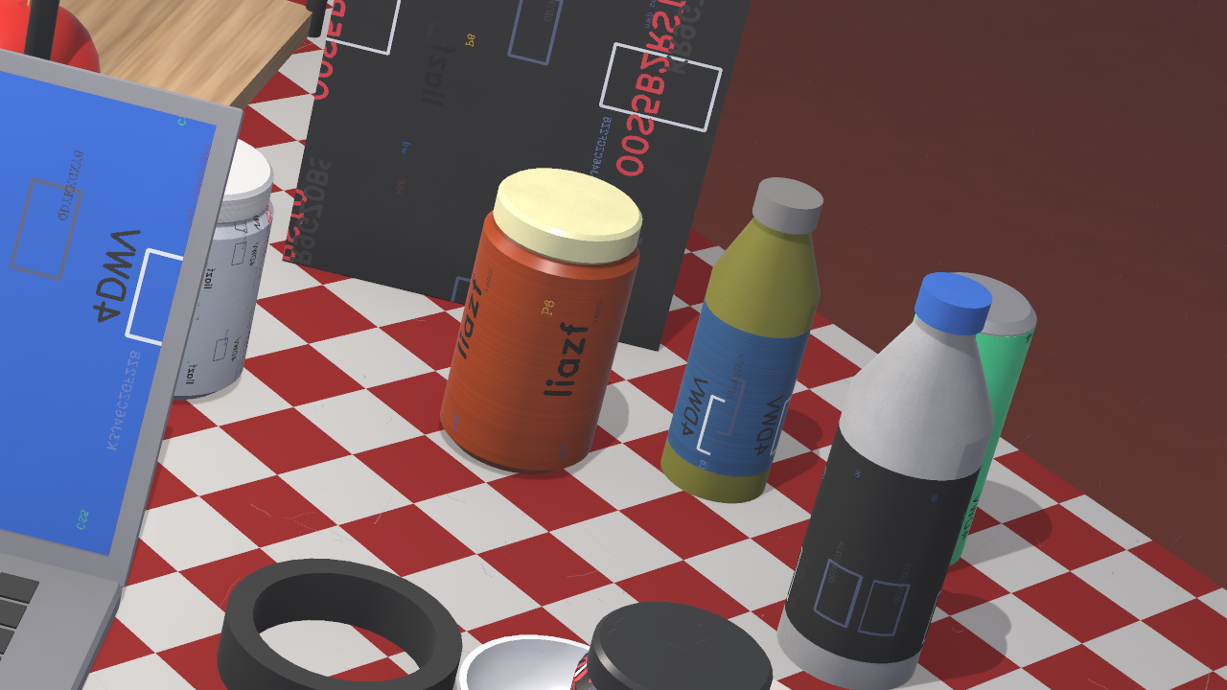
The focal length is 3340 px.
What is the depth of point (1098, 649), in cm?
152.1
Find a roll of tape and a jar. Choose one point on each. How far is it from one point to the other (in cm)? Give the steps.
Roll of tape: pixel (338, 602), depth: about 139.8 cm
Jar: pixel (542, 321), depth: about 149.7 cm
Offset in the image plane: about 14.4 cm
Depth offset = 149.7 - 139.8 = 9.9 cm
Distance = sqrt(offset in the image plane^2 + depth offset^2) = sqrt(14.4^2 + 9.9^2) = 17.5 cm
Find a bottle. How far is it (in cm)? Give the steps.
Location: (893, 496)
Edges: (828, 458), (968, 502)
Span in pixels = sqrt((968 - 828)^2 + (502 - 458)^2) = 147 px
Actual span: about 6.2 cm
Depth = focal length * actual span / span in pixels = 3340 * 6.2 / 147 = 140.9 cm
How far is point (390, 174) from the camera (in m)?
1.643
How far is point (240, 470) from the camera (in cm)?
149.1
